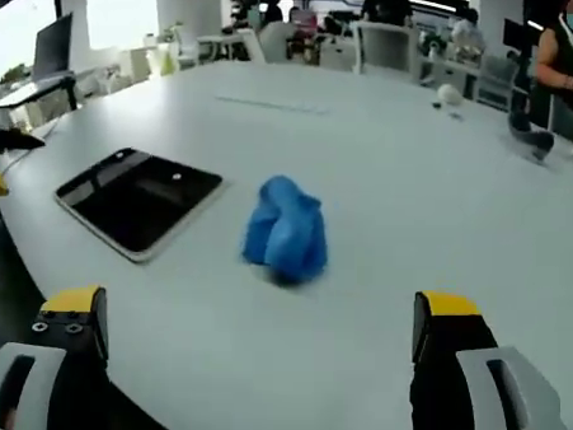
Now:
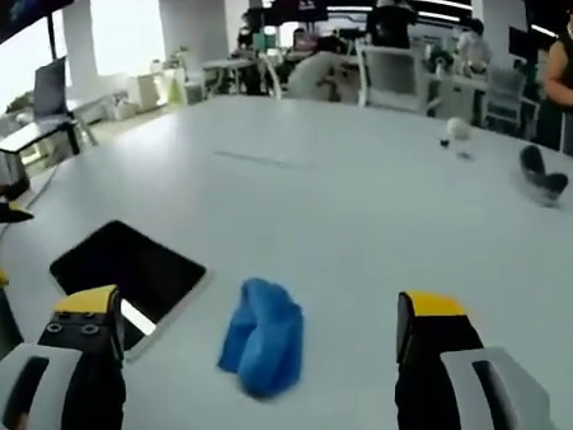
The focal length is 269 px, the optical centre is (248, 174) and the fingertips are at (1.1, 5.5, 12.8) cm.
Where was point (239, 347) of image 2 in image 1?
[263, 238]
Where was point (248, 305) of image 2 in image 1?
[269, 202]
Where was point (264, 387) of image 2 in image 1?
[296, 269]
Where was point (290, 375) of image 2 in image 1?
[316, 265]
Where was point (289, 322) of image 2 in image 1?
[312, 212]
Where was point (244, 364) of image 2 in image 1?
[272, 249]
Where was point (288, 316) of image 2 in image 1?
[311, 207]
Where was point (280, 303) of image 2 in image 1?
[302, 197]
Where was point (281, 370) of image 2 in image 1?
[309, 257]
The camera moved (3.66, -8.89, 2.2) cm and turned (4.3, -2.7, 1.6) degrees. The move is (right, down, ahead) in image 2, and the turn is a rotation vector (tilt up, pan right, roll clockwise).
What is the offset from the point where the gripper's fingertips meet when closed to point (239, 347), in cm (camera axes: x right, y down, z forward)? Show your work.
In image 1: (263, 238)
Lens distortion: too large to triangulate
Depth ~ 22.5 cm
Right of the camera ~ -0.9 cm
Down from the camera ~ 17.1 cm
From the fingertips = (right, down, depth) - fingertips = (-0.9, 17.1, 22.5) - (1.1, 5.5, 12.8) = (-2.0, 11.6, 9.7) cm
If I closed now, would that point be between the fingertips? no
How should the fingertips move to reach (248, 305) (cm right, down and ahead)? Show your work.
In image 1: (269, 202)
Lens distortion: too large to triangulate
Depth ~ 26.3 cm
Right of the camera ~ -0.1 cm
Down from the camera ~ 14.0 cm
From the fingertips = (right, down, depth) - fingertips = (-0.1, 14.0, 26.3) - (1.1, 5.5, 12.8) = (-1.2, 8.5, 13.5) cm
If I closed now, would that point be between the fingertips? no
